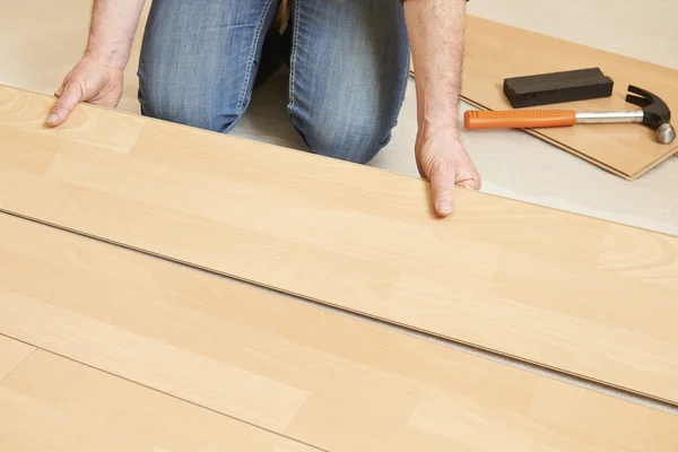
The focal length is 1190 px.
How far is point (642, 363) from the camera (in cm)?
133.8
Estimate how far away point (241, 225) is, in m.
1.46
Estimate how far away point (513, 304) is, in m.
1.38
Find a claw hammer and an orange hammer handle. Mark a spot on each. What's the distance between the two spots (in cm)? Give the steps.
Claw hammer: at (571, 116), depth ≈ 181.5 cm
Orange hammer handle: at (519, 119), depth ≈ 180.5 cm
Gap across the image ≈ 8.1 cm
Depth gap = 181.5 - 180.5 = 1.0 cm
Straight-line distance = √(gap across the image² + depth gap²) = √(8.1² + 1.0²) = 8.2 cm
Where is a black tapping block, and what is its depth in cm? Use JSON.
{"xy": [557, 87], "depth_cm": 184.7}
